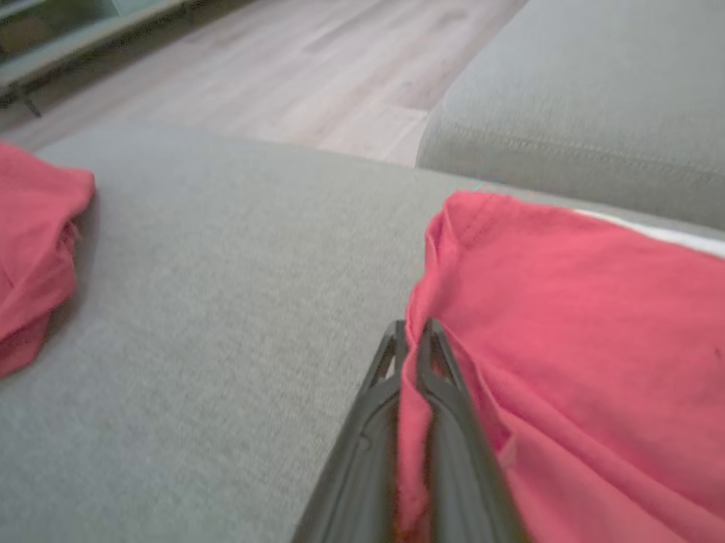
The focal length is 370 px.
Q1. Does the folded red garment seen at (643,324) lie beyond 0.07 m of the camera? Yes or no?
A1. yes

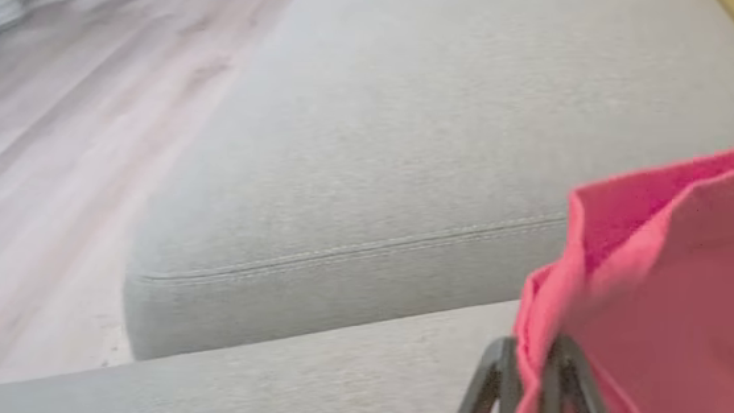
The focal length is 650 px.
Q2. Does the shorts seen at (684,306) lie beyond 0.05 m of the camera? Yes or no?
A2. yes

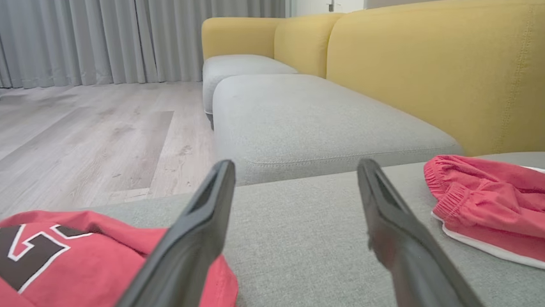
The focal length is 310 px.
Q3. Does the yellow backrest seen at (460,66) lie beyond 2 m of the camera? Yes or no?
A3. no

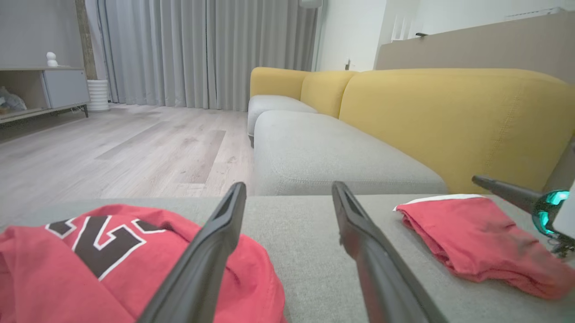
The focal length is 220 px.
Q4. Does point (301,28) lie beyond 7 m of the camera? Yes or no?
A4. no

